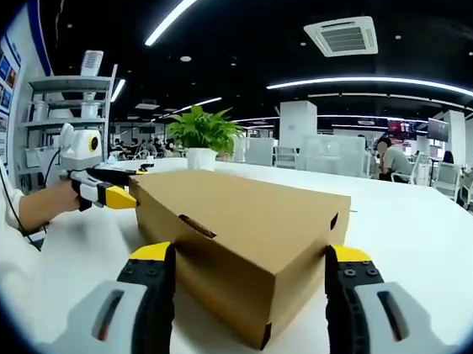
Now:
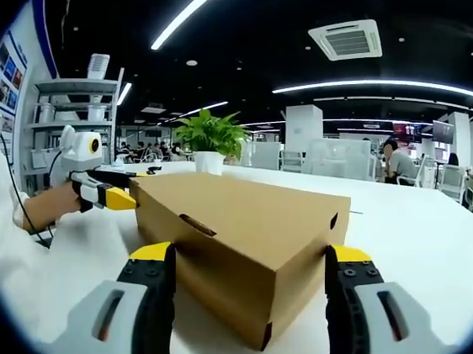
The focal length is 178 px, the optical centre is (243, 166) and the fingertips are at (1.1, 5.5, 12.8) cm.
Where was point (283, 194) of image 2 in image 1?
[280, 192]
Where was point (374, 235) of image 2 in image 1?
[369, 234]
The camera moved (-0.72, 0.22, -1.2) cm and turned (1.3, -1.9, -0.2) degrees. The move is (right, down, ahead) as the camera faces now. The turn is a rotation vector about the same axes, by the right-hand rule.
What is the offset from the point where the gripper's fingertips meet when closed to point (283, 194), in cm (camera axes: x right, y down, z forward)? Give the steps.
Same point in image 1: (280, 192)
Lens distortion: small
Without the rotation = (280, 192) rotated by (-1.3, 1.9, 0.2) degrees = (286, 196)
Parallax in x = 286 - 283 = 3 px, too small to triangulate
Estimated depth ≈ 17.1 cm
Right of the camera = (x - centre x) * depth / focal length = (283 - 243) * 17.1 / 178 = 3.8 cm
Down from the camera = (y - centre y) * depth / focal length = (194 - 166) * 17.1 / 178 = 2.7 cm
From the fingertips = (right, down, depth) - fingertips = (3.8, 2.7, 17.1) - (1.1, 5.5, 12.8) = (2.7, -2.8, 4.3) cm
Is that point where the fingertips would close? no
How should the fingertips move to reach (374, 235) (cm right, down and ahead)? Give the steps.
Same point in image 1: (369, 234)
Lens distortion: too large to triangulate
Estimated depth ≈ 24.1 cm
Right of the camera ≈ 23.7 cm
Down from the camera ≈ 12.4 cm
From the fingertips = (right, down, depth) - fingertips = (23.7, 12.4, 24.1) - (1.1, 5.5, 12.8) = (22.6, 6.9, 11.3) cm
Is that point where the fingertips would close? no
